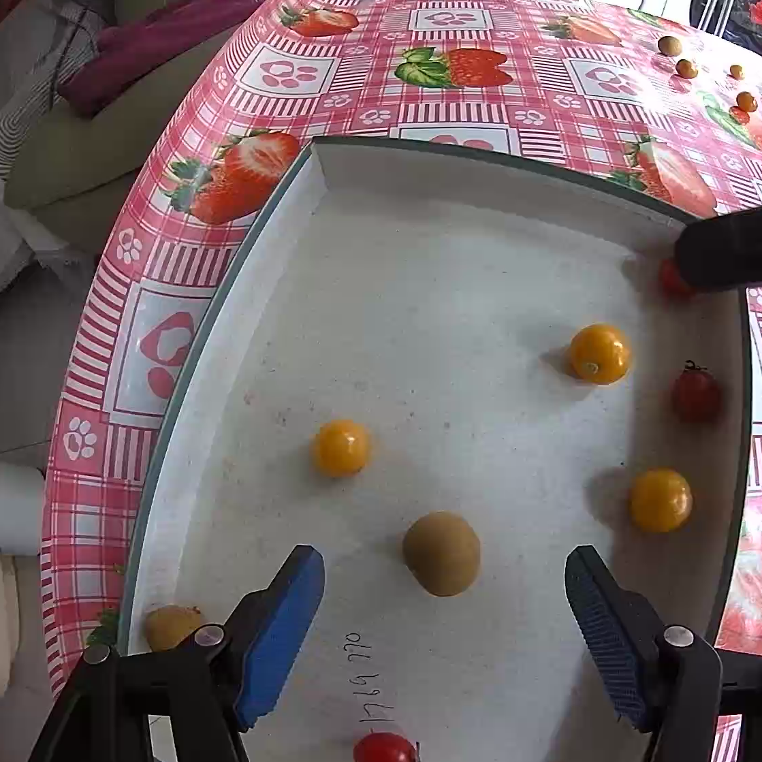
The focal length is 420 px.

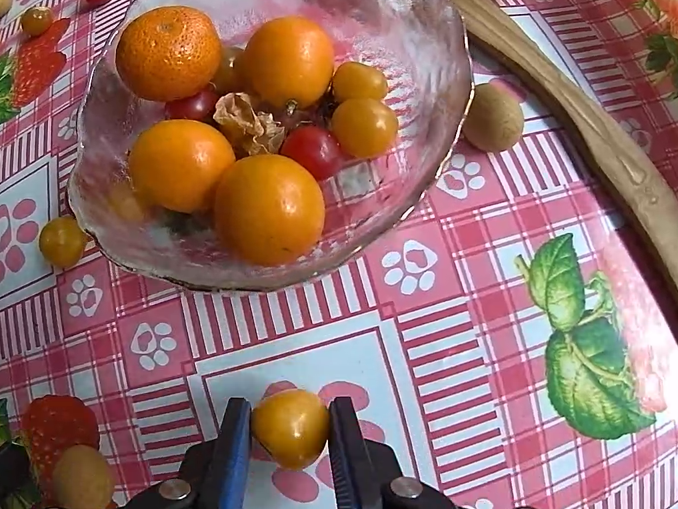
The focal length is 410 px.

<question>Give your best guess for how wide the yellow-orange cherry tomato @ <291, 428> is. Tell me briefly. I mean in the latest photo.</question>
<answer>I'd put it at 2.3 centimetres.</answer>
